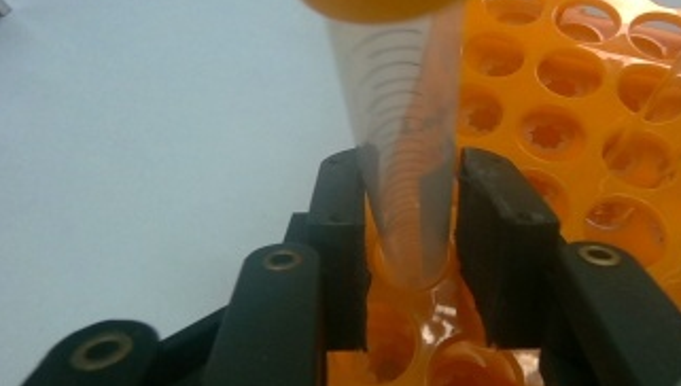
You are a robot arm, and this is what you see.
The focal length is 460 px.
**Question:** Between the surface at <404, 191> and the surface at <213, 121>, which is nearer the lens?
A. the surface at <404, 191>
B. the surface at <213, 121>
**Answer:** A

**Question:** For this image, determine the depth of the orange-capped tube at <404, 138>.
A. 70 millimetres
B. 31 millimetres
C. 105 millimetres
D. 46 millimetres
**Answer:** A

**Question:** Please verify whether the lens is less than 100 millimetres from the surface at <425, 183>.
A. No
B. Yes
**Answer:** B

